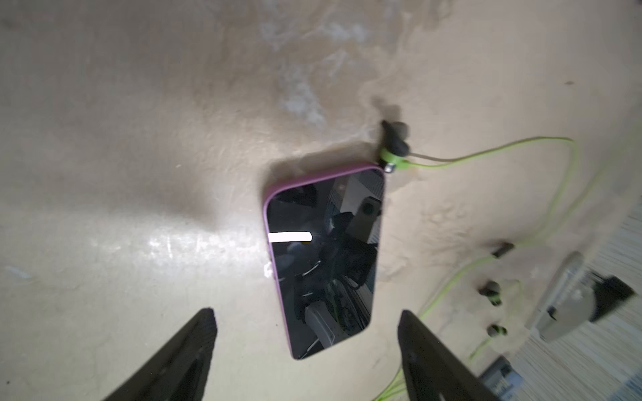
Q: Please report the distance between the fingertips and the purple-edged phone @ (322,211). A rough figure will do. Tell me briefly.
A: Approximately 5 cm.
